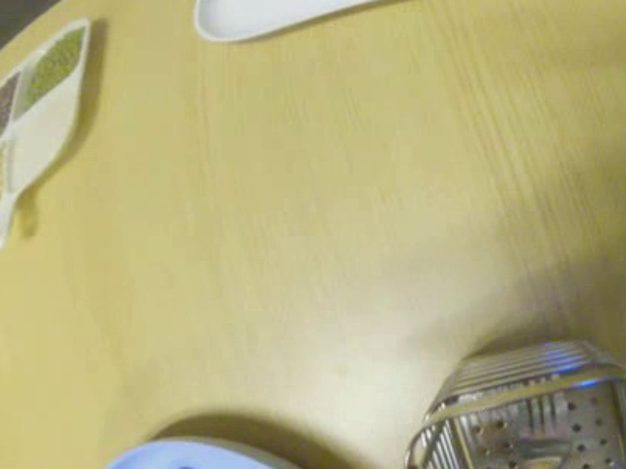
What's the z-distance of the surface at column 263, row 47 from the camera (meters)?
0.286 m
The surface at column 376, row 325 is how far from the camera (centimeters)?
23.8 cm
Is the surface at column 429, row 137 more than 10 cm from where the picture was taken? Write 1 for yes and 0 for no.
1
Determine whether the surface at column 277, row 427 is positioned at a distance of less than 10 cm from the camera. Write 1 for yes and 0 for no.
0
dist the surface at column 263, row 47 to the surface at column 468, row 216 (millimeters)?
171 mm
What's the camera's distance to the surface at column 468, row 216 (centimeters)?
23.3 cm
